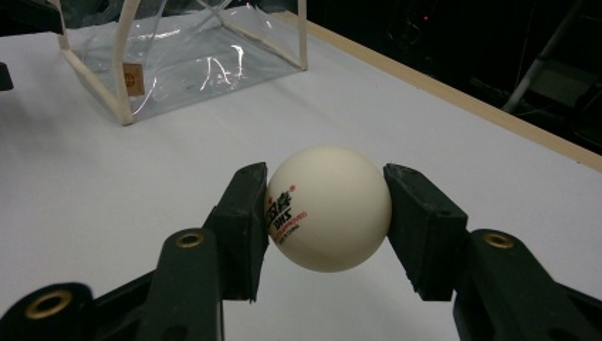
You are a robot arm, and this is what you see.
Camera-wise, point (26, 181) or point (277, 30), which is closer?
point (26, 181)
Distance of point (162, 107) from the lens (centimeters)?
33.7
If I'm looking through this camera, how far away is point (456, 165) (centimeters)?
31.2
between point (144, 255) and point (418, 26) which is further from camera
point (418, 26)
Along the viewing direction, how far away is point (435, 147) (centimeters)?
33.2
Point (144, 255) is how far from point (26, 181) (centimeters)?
12.8
